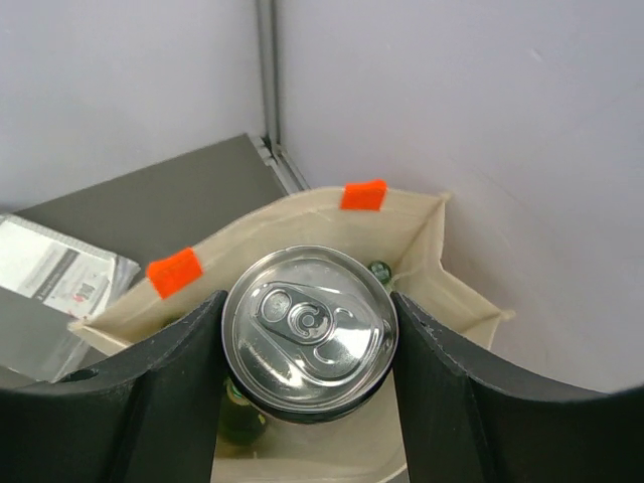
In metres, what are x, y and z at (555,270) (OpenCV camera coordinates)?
(0.171, 0.018, 0.285)

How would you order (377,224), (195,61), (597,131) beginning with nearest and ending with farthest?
(597,131) → (377,224) → (195,61)

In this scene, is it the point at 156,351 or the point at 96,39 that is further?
the point at 96,39

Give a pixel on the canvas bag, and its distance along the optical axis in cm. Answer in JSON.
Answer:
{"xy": [423, 242], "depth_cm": 37.5}

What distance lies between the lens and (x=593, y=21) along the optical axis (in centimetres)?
20.3

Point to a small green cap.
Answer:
[380,271]

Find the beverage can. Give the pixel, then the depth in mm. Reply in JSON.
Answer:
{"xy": [309, 332], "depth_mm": 116}

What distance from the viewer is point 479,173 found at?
1.040 ft

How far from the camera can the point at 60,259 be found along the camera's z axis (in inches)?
21.80

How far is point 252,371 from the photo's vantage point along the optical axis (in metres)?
0.112

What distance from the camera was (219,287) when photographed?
0.358 meters

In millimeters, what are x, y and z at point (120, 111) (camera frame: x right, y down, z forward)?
(-288, -191, 557)

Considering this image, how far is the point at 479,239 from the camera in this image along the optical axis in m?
0.349

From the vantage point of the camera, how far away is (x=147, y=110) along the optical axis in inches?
22.74

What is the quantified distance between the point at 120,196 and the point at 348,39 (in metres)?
0.433

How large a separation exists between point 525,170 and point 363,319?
0.712 feet

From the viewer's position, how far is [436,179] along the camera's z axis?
14.61 inches

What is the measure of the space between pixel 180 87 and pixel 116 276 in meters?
0.287

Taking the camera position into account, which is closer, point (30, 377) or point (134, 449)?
point (134, 449)

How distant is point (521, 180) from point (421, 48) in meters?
0.136
